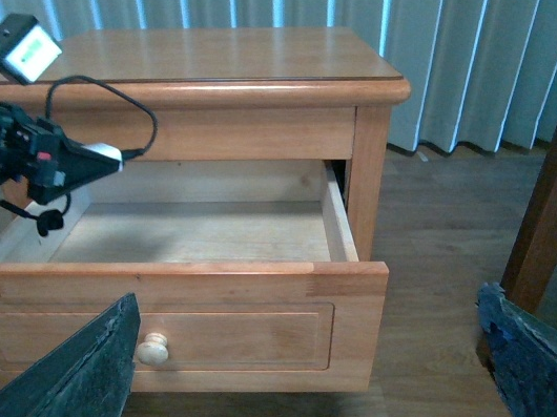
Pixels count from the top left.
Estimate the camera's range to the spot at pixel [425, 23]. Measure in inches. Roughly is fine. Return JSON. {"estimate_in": 49}
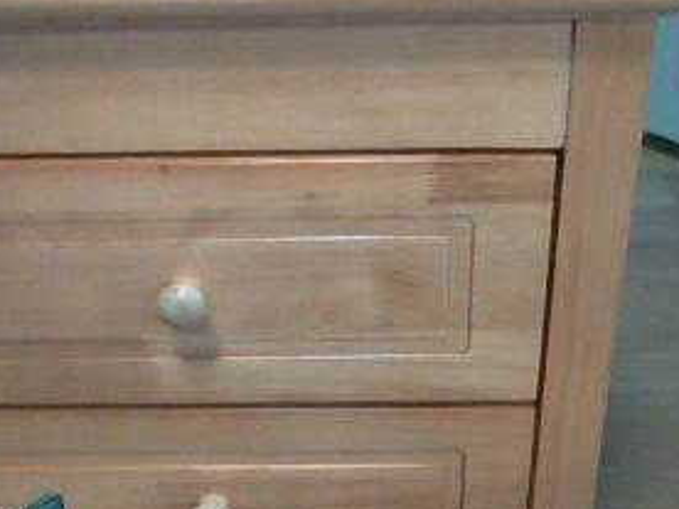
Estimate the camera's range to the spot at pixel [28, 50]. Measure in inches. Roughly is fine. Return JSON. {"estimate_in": 18}
